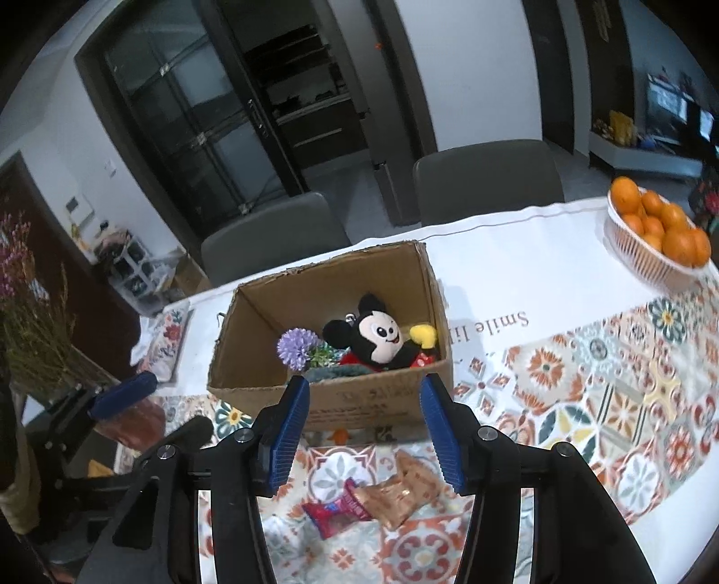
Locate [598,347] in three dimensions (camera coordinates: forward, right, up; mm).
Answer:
(277, 324, -52)

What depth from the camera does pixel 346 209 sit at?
2.187 m

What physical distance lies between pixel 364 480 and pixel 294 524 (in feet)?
0.372

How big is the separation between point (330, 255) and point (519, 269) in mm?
367

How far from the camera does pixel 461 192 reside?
52.9 centimetres

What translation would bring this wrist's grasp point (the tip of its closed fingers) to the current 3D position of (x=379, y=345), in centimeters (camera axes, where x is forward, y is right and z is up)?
(16.8, 1.5, -0.2)

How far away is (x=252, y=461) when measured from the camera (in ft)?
0.226

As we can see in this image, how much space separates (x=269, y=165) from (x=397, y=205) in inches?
32.22

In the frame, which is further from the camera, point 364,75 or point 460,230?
point 364,75

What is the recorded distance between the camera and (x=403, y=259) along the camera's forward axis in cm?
30.3

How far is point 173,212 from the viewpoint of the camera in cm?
133.6

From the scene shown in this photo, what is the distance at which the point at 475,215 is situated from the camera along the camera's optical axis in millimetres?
543

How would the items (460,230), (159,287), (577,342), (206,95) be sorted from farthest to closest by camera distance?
1. (159,287)
2. (206,95)
3. (460,230)
4. (577,342)

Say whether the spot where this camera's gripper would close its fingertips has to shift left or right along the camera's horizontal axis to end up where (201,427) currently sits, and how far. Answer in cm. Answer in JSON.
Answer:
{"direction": "left", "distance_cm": 8.7}

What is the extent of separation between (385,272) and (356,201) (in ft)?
6.942

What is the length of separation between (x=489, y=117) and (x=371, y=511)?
1461 mm

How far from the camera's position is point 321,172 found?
2.917 meters

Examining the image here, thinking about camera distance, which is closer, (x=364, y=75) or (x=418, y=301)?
(x=418, y=301)

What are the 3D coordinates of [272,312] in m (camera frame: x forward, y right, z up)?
(0.369, -0.126, -0.005)

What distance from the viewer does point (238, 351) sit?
11.98 inches

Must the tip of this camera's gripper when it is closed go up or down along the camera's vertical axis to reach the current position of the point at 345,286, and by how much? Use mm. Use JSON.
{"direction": "up", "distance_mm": 65}

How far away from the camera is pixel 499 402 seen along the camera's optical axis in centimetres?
29.2

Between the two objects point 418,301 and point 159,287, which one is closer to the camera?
point 418,301

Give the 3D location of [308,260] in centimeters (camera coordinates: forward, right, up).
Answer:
(57.9, -11.9, 10.5)

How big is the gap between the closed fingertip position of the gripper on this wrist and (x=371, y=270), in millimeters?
203

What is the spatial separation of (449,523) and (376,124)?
1.588 metres

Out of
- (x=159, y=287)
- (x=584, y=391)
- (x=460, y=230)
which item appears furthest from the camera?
(x=159, y=287)
